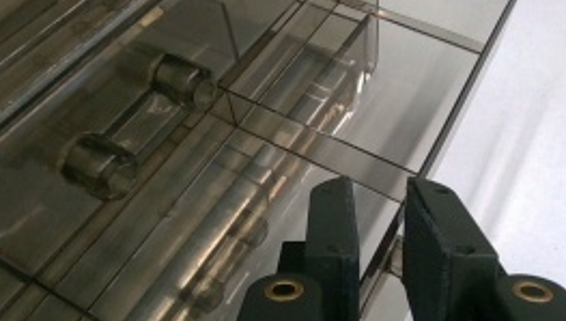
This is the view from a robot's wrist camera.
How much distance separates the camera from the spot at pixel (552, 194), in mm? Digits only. 175
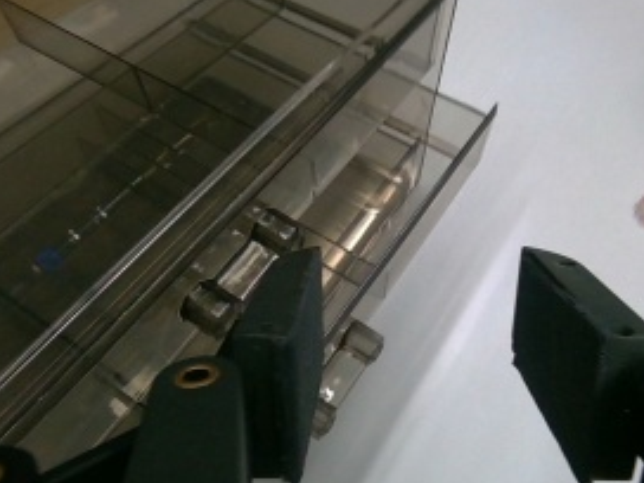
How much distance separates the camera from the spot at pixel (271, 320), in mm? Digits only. 77
